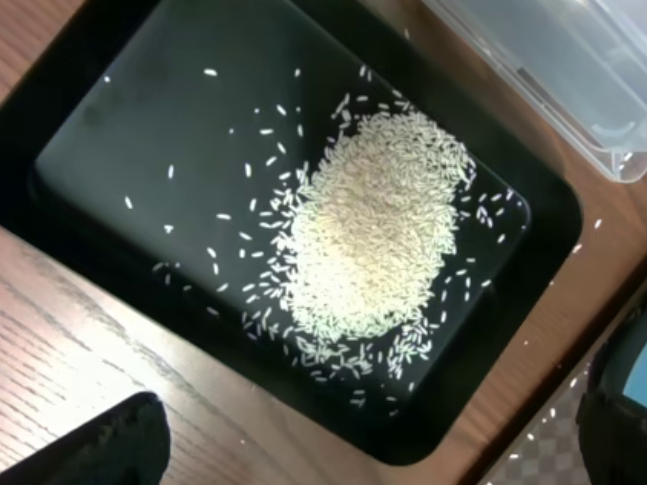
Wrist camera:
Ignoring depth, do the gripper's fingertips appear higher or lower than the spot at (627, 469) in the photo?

higher

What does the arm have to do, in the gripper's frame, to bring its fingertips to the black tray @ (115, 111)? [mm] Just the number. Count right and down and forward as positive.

(-133, -19, 191)

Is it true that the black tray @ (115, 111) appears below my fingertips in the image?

no

